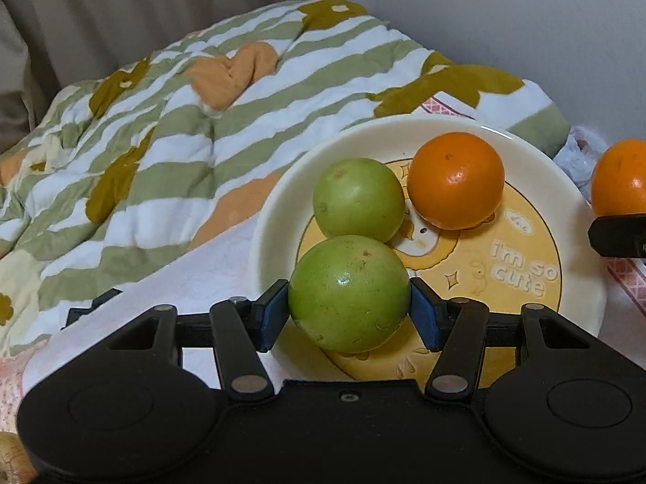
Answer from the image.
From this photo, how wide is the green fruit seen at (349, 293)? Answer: 1.9 in
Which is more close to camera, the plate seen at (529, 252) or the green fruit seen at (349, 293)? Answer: the green fruit
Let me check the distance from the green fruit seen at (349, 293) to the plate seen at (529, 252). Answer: 5.2 in
